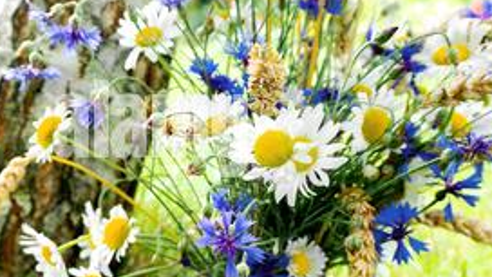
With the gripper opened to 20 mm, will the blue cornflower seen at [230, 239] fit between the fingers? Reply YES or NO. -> NO
